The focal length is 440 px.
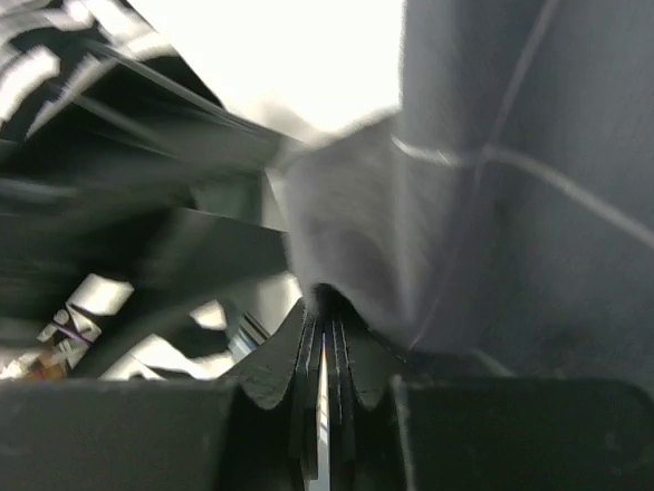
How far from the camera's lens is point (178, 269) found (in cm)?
19.7

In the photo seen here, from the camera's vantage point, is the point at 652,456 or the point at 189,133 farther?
the point at 189,133

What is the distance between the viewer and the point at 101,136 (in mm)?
151

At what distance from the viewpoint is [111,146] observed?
0.494ft

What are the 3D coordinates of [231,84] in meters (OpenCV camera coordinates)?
(-0.070, -0.118, 0.320)

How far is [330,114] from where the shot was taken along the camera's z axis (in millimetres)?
273

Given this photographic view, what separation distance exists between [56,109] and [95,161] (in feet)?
0.08

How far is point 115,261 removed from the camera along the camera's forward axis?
196mm

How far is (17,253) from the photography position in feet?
0.51

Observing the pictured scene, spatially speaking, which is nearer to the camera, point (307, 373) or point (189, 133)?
point (307, 373)

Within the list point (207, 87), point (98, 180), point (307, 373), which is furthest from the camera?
point (207, 87)

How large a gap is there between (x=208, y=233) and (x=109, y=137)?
2.68 inches

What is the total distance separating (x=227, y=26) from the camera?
300 millimetres

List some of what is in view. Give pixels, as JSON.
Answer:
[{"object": "pillowcase", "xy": [507, 147]}]

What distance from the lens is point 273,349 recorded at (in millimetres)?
95

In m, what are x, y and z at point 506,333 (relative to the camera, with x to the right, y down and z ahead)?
(0.061, 0.030, 0.149)

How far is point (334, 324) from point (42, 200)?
10.6 cm

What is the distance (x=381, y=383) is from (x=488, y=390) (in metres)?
0.04
